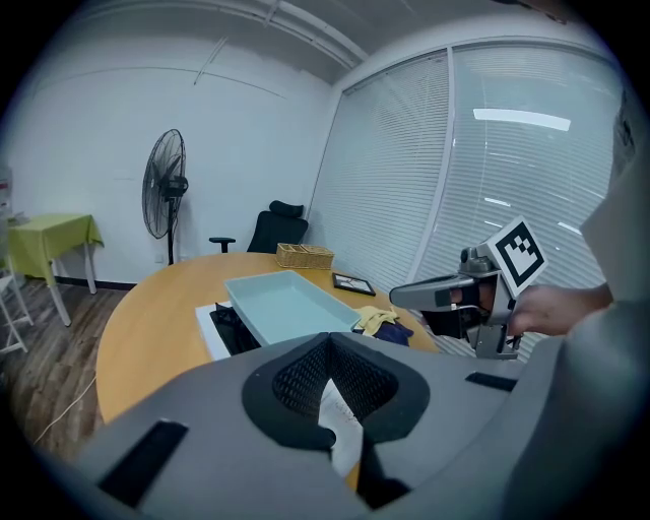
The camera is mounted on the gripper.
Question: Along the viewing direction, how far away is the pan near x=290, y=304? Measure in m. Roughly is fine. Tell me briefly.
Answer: Close to 0.28 metres.

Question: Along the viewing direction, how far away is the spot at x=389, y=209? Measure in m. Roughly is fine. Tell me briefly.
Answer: Close to 0.76 metres.

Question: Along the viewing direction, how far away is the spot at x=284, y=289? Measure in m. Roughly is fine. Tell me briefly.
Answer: Close to 0.32 metres.

